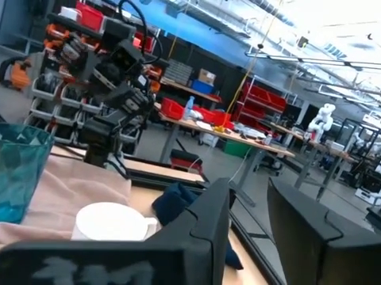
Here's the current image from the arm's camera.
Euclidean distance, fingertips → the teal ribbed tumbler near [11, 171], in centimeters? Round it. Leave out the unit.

43

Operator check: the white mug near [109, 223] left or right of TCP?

left

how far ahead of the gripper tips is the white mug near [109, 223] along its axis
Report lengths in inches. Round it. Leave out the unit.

6

